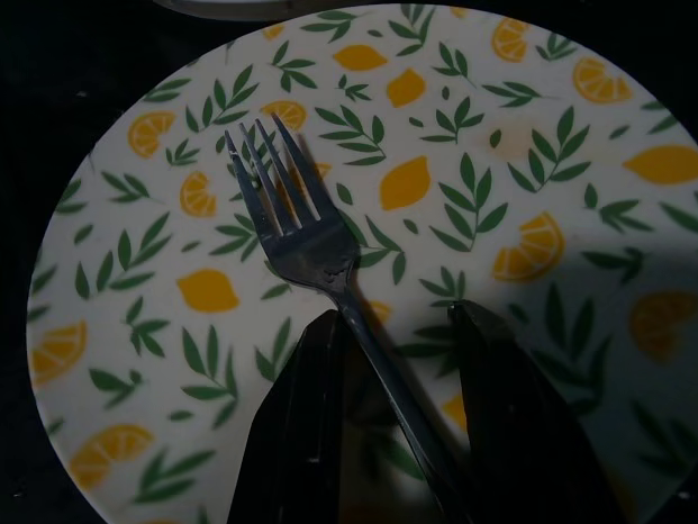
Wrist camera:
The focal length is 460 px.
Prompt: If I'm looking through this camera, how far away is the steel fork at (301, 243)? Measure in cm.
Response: 12.9 centimeters.

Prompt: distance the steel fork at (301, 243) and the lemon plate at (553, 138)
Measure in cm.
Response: It's about 8.2 centimeters.

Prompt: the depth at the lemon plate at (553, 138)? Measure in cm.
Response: 13.7 centimeters, roughly.

